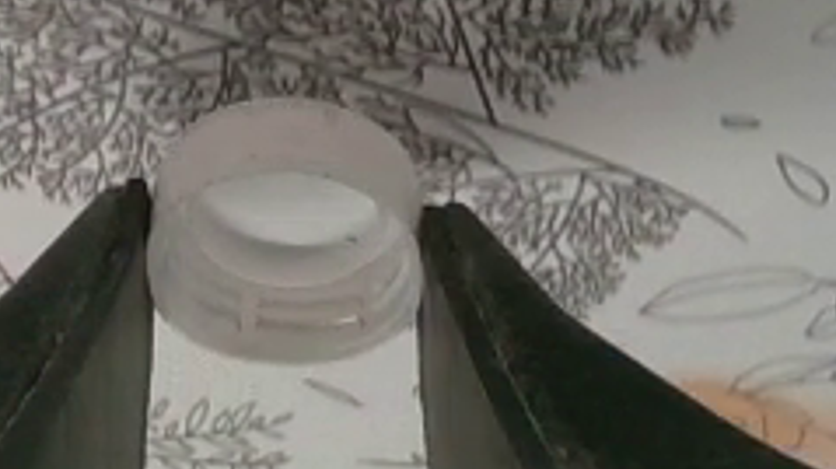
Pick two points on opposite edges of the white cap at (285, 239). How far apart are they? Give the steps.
Physical size ≈ 3.0 cm
Edge pixels: (285, 99), (285, 362)
Size in the image = 362 - 99 = 263 px
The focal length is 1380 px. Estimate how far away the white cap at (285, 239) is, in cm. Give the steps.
Distance from the camera = focal length · physical size / size in the image = 1380 · 3.0 / 263 = 15.7 cm
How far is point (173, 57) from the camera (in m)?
0.152
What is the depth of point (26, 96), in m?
0.159
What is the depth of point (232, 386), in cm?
18.9
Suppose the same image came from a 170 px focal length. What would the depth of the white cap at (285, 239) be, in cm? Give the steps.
Distance from the camera = focal length · physical size / size in the image = 170 · 3.0 / 263 = 1.9 cm
